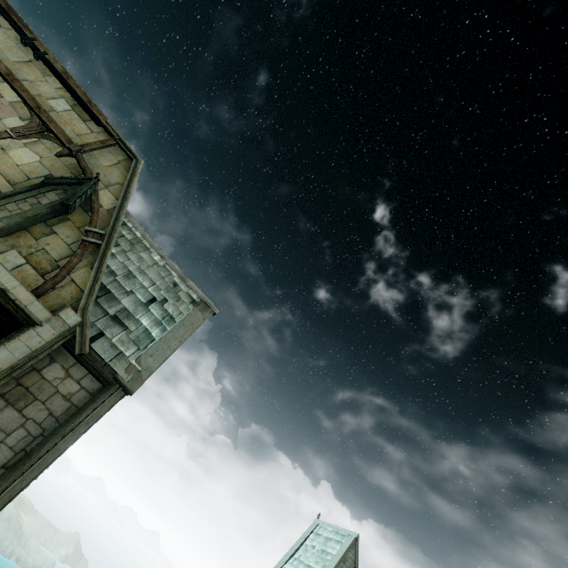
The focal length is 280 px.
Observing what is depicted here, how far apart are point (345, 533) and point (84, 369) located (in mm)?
29222

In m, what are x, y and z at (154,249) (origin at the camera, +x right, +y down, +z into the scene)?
(-5.77, -1.53, 12.68)

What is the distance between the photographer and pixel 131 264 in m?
11.3

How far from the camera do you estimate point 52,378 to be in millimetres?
7766

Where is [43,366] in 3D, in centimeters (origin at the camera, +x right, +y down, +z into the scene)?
(-656, 226, 773)

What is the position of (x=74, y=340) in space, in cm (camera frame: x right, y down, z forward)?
(-604, 162, 817)

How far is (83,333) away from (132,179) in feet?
19.8

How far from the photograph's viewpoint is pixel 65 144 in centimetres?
980

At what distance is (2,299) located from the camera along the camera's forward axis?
24.3 feet

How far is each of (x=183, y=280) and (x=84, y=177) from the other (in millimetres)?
5291

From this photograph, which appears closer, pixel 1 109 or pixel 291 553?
pixel 1 109

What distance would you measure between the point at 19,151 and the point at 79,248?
3704 mm

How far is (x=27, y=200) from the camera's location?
8.34 meters

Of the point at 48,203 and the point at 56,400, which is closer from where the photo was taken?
the point at 56,400

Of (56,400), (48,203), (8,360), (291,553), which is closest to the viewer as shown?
(8,360)

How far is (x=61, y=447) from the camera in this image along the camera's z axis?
24.2 ft

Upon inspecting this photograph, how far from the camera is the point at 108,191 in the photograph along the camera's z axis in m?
10.3

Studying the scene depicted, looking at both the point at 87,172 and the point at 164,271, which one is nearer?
the point at 87,172

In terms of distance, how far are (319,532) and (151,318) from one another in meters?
29.5

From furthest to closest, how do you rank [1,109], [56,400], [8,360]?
[1,109] → [56,400] → [8,360]

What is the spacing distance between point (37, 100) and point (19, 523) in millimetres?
110015

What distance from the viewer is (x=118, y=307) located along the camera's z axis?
985 centimetres

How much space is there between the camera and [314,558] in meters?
24.7
